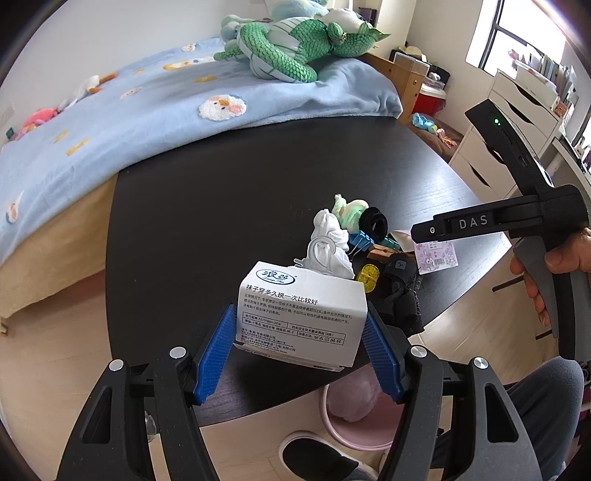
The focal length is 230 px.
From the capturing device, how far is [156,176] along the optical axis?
27.7 cm

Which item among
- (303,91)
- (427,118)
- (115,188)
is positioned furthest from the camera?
(427,118)

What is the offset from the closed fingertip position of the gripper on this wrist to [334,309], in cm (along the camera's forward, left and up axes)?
(-2.6, -1.8, 0.7)

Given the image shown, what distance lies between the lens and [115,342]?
0.160 metres

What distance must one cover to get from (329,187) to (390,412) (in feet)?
1.543

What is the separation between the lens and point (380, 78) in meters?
0.395

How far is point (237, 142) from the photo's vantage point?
32.4cm

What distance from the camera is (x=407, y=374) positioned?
71 millimetres

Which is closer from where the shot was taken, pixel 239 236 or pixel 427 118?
pixel 239 236

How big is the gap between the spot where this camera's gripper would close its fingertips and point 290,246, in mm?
111

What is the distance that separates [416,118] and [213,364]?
1.504 m

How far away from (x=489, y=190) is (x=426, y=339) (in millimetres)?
768

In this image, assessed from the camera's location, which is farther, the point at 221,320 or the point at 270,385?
the point at 270,385

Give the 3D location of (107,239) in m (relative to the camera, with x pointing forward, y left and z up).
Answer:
(0.216, 0.246, 0.014)

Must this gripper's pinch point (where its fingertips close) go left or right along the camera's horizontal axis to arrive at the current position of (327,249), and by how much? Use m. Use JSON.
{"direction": "right", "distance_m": 0.026}

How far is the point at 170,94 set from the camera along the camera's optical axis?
1.316 feet

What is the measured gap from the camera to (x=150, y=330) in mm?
173

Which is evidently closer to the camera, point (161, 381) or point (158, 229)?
point (161, 381)

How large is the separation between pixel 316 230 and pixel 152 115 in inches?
14.78

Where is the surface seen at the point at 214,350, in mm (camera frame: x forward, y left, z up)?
(85, 35, -42)

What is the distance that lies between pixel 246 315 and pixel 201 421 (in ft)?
0.417

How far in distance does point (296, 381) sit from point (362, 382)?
397 mm

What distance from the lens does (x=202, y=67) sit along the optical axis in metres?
0.555

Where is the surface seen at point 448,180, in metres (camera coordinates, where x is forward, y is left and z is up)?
(0.334, -0.274, 0.127)

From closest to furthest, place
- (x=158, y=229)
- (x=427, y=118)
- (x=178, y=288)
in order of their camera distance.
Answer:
(x=178, y=288), (x=158, y=229), (x=427, y=118)

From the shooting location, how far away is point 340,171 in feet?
0.999

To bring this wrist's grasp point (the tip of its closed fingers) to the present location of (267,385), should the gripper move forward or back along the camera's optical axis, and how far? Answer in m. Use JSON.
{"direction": "forward", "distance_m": 0.033}
